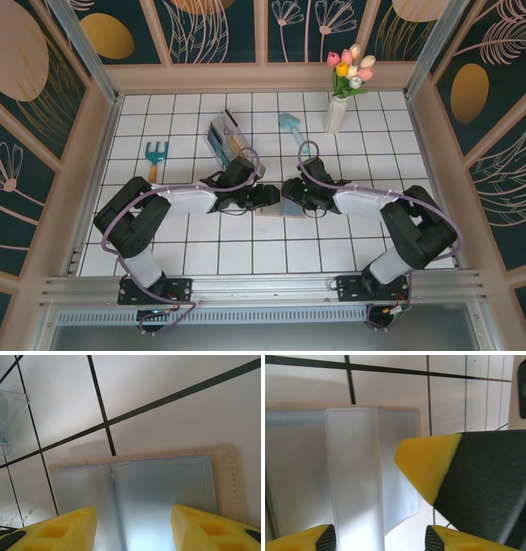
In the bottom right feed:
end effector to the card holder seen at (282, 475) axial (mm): 10
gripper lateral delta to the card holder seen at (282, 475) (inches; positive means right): -1.9
